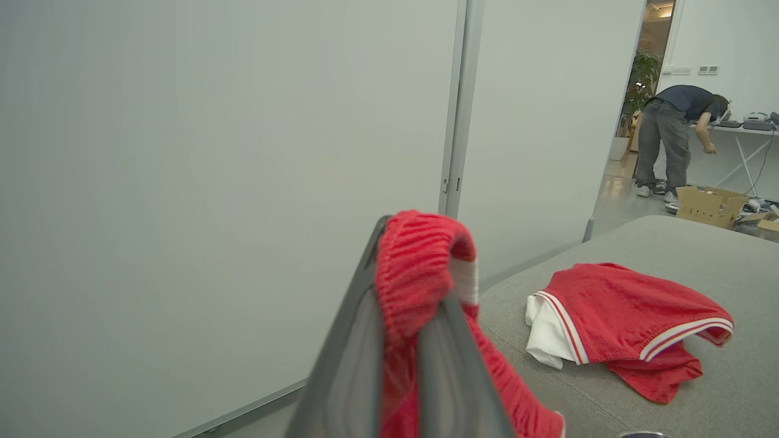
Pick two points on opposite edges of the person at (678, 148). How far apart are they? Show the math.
Actual span ≈ 83.0 cm
Opposite edges: (672, 193), (688, 85)
Span in the image = √((688 − 672)² + (193 − 85)²) = 109 px
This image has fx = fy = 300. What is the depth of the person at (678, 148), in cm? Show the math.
Depth = focal length × actual span ÷ span in the image = 300 × 83.0 ÷ 109 = 228.4 cm
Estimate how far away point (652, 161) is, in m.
2.434
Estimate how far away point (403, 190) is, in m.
0.672
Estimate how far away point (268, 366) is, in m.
0.588
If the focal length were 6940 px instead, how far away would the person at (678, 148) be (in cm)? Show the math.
Depth = focal length × actual span ÷ span in the image = 6940 × 83.0 ÷ 109 = 5284.6 cm
